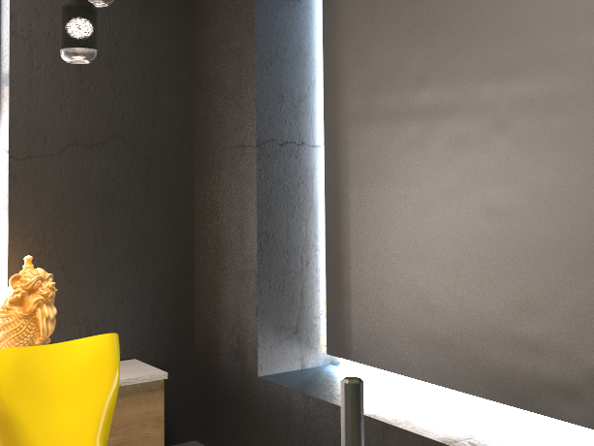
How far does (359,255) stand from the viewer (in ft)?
15.0

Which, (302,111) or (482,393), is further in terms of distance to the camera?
(302,111)

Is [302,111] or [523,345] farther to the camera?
[302,111]

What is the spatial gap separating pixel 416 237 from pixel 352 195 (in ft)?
1.71

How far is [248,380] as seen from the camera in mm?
4701

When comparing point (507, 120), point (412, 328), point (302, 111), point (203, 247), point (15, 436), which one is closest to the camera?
point (15, 436)

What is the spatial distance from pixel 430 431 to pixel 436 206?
1026 millimetres

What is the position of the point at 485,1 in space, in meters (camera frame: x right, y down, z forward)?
(0.84, -0.98, 3.75)

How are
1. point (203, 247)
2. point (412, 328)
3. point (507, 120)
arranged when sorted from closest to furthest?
point (507, 120)
point (412, 328)
point (203, 247)

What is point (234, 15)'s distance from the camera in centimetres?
467

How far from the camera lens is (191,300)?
16.9 ft

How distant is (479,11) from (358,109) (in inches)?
37.0

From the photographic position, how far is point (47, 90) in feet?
14.9

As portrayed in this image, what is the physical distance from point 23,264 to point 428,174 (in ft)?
7.09

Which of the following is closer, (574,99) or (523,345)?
(574,99)

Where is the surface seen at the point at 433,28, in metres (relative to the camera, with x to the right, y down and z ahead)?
(0.65, -0.92, 4.02)

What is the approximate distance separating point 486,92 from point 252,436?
2.21m

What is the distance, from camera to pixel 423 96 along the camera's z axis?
4.11 m

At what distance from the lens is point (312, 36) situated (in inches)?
186

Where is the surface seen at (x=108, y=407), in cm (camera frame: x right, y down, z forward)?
(-79, 76, 367)

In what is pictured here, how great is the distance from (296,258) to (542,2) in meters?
1.94

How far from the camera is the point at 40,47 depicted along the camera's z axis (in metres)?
4.52

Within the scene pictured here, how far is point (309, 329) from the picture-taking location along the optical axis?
4.81 m
